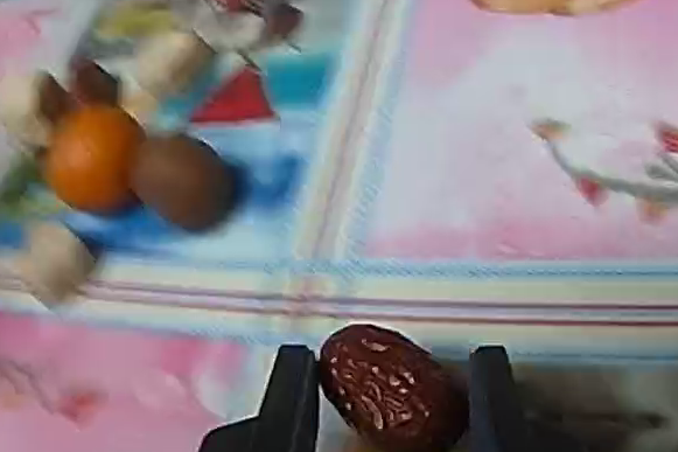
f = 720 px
> With x increasing rightward in the image, would sorting the list [the wrinkled red date at pixel x=392, y=408, the brown round fruit at pixel x=182, y=180] by descending x leave it unchanged?
a. no
b. yes
b
> If the wrinkled red date at pixel x=392, y=408 is struck on the side facing toward the orange at pixel x=92, y=157, which way does it get knocked from the camera's view, right or left?
a. left
b. right
b
> Does the wrinkled red date at pixel x=392, y=408 fail to be nearer the lens than the orange at pixel x=92, y=157?
a. yes
b. no
b
> To blur out the orange at pixel x=92, y=157 for privacy, which half of the image should I blur, left or right?
a. left
b. right
a
> Suppose you tipped the photo onto its side so its top edge faced right. Which of the wrinkled red date at pixel x=392, y=408 or the orange at pixel x=92, y=157 would sit nearer the right edge?
a. the orange
b. the wrinkled red date
a
> If the brown round fruit at pixel x=182, y=180 were shoved to the right across the picture, would it head toward the middle or the edge?
a. the edge
b. the middle
b
